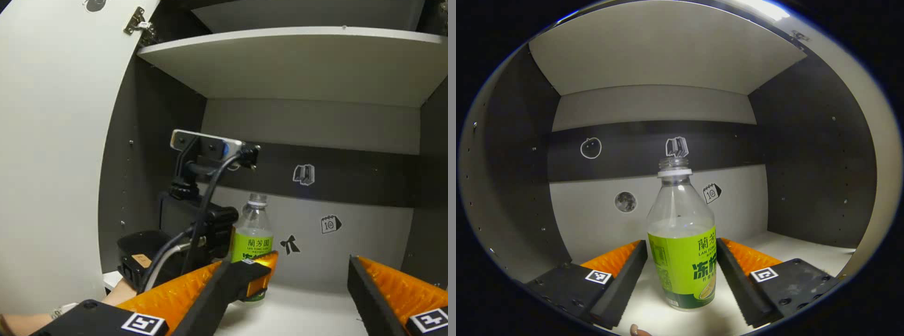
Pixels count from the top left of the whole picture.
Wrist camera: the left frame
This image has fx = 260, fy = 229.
distance camera to the spot at (397, 145) (m): 0.389
distance from the spot at (415, 138) to the bottle @ (253, 237) (m): 0.366
camera proximity the bottle @ (253, 237) vs the spot at (437, 293): spot at (437, 293)
